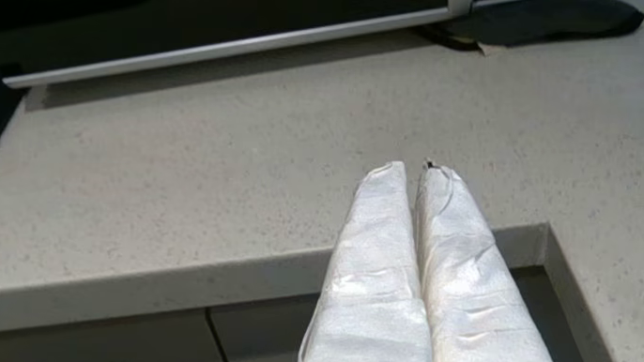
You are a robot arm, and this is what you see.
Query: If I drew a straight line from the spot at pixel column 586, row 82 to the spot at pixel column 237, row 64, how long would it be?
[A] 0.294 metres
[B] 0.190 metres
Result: [A] 0.294 metres
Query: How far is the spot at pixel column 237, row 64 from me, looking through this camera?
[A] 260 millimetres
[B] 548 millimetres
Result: [B] 548 millimetres
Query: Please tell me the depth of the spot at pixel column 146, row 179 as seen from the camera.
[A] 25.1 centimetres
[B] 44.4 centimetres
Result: [B] 44.4 centimetres
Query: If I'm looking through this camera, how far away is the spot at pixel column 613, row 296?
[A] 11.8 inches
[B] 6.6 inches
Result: [A] 11.8 inches
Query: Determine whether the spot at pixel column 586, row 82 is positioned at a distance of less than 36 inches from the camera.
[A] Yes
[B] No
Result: [A] Yes
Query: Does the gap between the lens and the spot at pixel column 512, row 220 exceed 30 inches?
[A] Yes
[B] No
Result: [B] No
